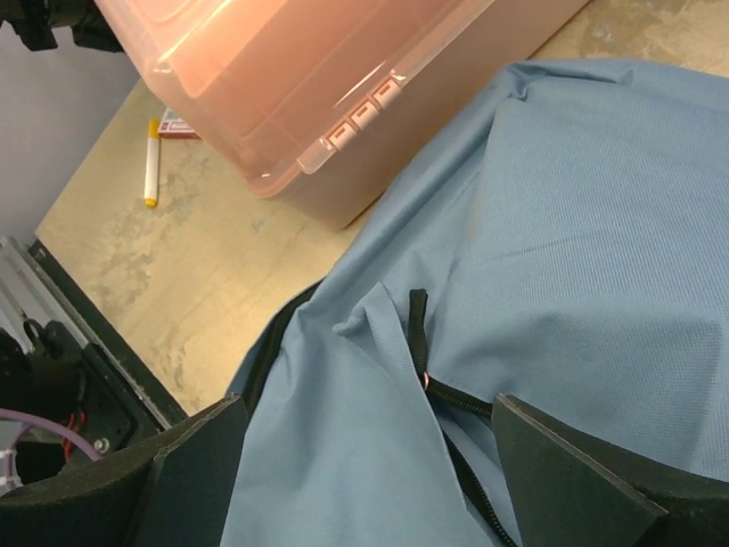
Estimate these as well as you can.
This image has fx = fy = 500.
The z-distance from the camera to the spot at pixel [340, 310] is 31 cm.
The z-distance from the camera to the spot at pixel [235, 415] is 13 cm.
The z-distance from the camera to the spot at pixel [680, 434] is 18 cm.
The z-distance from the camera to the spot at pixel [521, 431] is 12 cm.
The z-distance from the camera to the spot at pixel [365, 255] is 31 cm.
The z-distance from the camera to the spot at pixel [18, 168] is 65 cm.
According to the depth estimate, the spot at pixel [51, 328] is 57 cm from the camera.
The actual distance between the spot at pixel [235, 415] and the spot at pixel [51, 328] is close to 54 cm.
